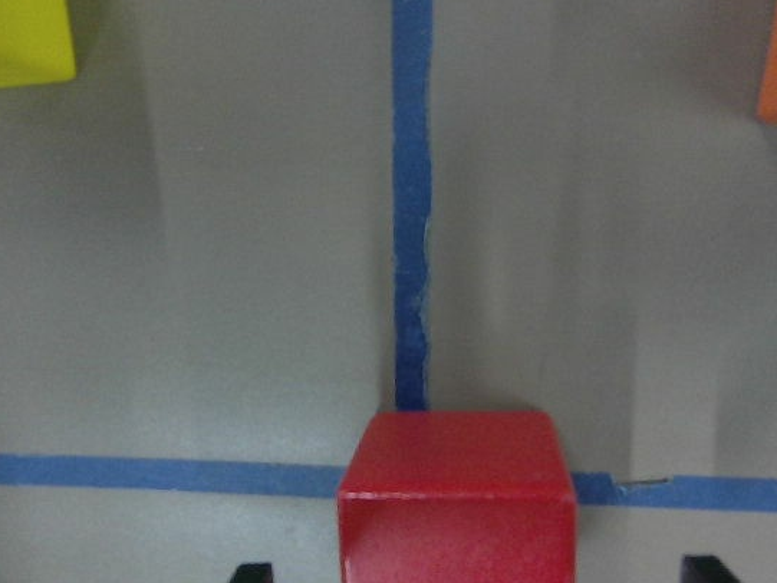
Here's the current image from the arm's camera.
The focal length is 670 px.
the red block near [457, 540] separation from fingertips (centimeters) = 2.9
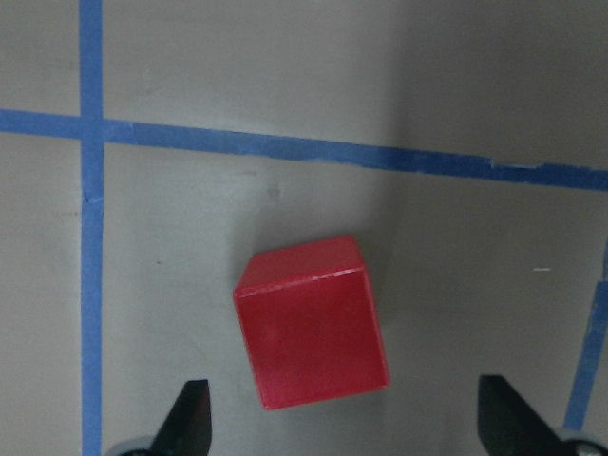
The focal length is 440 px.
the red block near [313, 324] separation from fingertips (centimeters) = 2.6
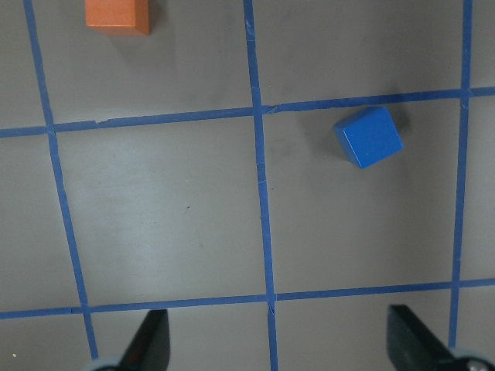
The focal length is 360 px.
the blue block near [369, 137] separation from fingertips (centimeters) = 26.0
